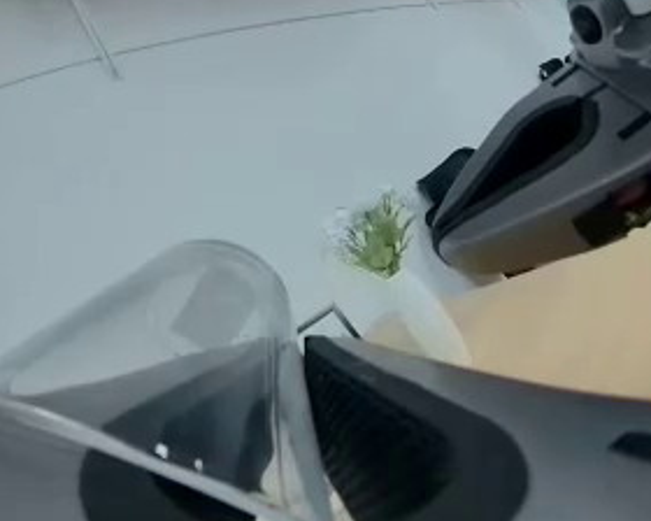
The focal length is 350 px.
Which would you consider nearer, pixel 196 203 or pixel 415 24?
pixel 196 203

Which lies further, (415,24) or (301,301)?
(415,24)

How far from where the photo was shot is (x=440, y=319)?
1.864 ft

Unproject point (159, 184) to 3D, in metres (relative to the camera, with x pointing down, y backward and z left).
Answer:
(-0.228, -1.030, 0.535)

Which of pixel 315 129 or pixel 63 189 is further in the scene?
pixel 315 129

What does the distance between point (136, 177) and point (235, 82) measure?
0.589m

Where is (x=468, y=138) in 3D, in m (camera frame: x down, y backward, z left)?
(-0.647, -1.831, -0.815)

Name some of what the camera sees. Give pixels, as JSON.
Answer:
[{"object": "cup", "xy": [145, 361]}]

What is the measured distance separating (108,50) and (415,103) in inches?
59.18

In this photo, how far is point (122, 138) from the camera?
0.998 meters

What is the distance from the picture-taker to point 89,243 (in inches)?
35.23

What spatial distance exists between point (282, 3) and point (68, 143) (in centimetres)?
133.3

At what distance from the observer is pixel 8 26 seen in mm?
823

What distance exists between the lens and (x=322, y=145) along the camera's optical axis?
1360 millimetres

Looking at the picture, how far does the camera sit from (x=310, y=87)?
1.422 metres

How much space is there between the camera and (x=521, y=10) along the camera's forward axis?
10.740 feet

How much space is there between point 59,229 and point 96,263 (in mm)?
156

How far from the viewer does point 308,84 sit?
4.661ft
